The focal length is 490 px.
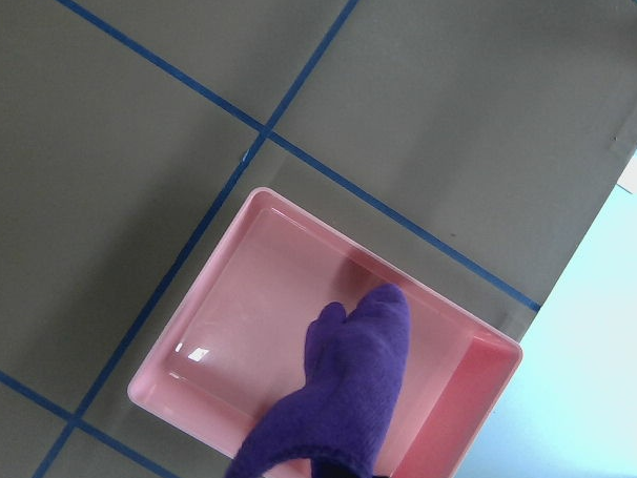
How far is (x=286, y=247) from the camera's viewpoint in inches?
22.49

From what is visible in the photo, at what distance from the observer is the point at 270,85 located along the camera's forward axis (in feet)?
1.896

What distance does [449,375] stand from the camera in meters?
0.584

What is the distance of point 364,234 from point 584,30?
15.09 inches

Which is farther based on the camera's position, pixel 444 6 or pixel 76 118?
pixel 444 6

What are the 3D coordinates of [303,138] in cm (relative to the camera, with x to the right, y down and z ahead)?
(-1.8, -12.0, 58.0)

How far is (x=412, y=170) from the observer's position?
23.23 inches

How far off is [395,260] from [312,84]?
23.3 cm

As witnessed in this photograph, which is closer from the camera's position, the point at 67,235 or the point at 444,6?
the point at 67,235

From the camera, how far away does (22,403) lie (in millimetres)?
548

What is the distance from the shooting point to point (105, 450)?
1.818 feet

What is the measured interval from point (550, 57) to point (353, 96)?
25.5 cm

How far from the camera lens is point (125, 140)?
563 mm

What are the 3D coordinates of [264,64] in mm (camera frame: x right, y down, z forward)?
(-64, -207, 578)

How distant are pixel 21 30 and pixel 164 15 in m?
0.161

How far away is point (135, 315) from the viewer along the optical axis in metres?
0.560

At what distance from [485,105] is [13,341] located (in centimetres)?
61.9

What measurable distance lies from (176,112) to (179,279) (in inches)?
7.66

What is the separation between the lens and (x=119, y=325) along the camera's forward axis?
1.833 ft

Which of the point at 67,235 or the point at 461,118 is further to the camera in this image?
the point at 461,118

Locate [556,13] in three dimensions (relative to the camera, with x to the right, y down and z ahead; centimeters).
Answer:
(29.9, -28.4, 60.7)
